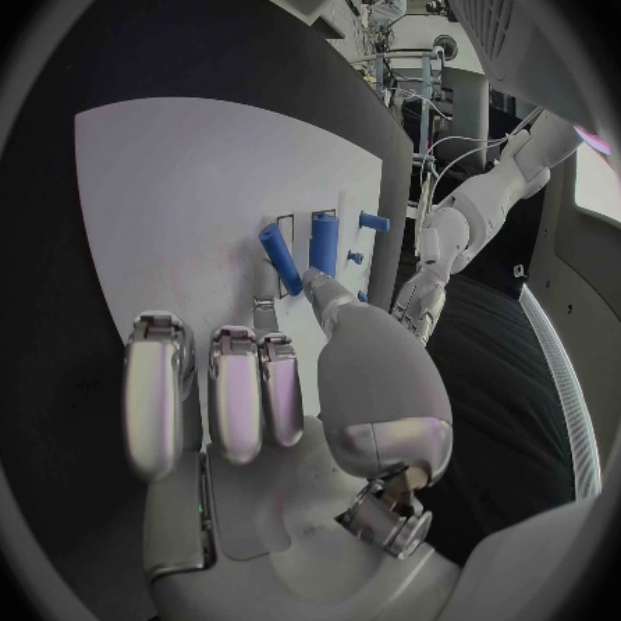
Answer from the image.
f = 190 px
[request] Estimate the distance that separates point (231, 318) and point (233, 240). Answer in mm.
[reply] Approx. 48 millimeters.
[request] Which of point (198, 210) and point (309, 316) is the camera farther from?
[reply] Point (309, 316).
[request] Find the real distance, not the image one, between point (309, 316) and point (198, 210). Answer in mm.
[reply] Approx. 159 millimeters.
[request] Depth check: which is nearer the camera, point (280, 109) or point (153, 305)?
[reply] Point (153, 305).
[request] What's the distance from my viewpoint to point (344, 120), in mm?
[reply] Approx. 187 millimeters.
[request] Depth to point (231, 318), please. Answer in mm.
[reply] Approx. 137 millimeters.
